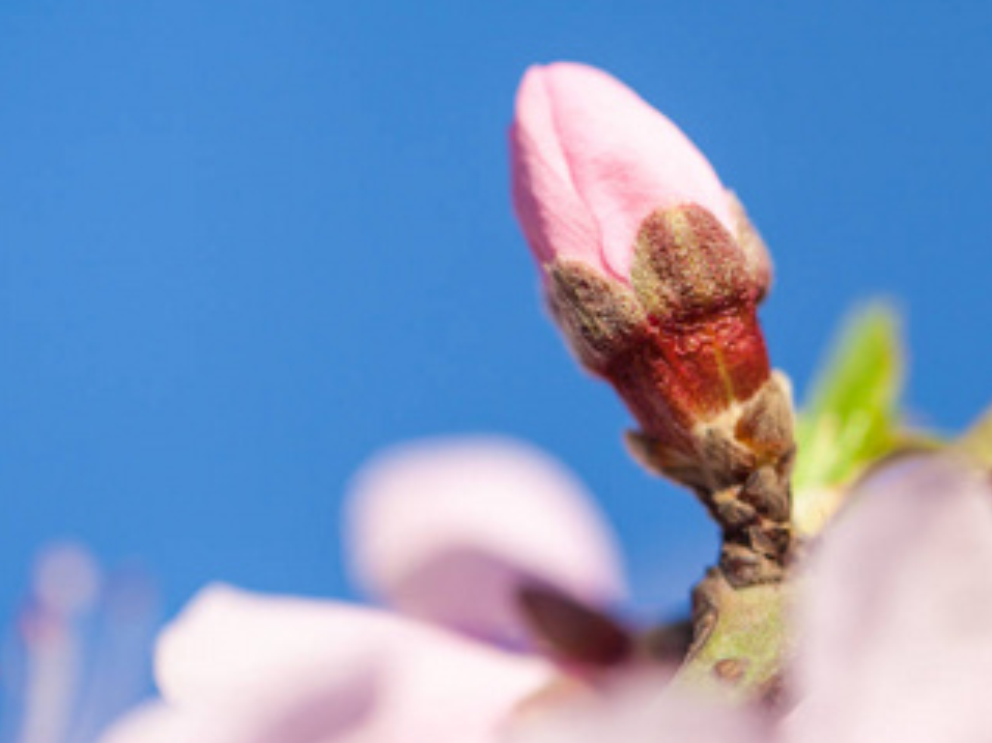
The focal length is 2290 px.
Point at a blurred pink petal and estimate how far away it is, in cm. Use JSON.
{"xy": [399, 725], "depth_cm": 8.3}
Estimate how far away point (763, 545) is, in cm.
7.8
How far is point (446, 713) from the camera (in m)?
0.09
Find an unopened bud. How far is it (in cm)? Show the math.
Pixel: (654, 287)
Edge pixels: (555, 69), (778, 554)
Apparent size = √((778 − 555)² + (554 − 69)²) = 534 px
Physical size ≈ 1.8 cm
Distance from the camera = focal length × physical size ÷ apparent size = 2290 × 1.8 ÷ 534 = 7.7 cm
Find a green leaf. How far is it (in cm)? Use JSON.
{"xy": [853, 402], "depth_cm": 9.5}
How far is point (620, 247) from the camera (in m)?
0.08
